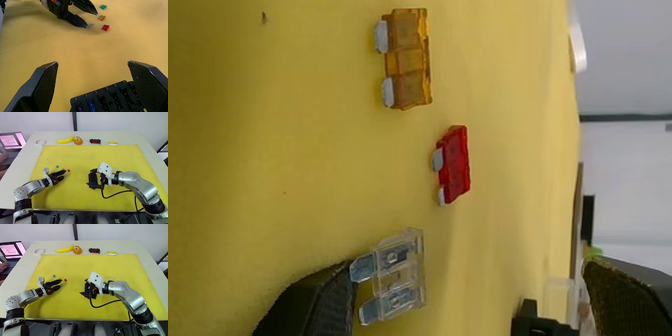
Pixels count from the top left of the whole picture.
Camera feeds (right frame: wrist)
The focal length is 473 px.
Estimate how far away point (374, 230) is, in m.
0.10
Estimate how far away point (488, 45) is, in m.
0.17
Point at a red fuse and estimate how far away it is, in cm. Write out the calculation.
Position in the image: (452, 164)
Opposite edges: (448, 130), (453, 201)
Apparent size = √((453 - 448)² + (201 - 130)²) = 71 px
Actual size ≈ 2.0 cm
Depth = focal length · actual size / apparent size = 473 · 2.0 / 71 = 13.3 cm
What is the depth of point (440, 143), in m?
0.13
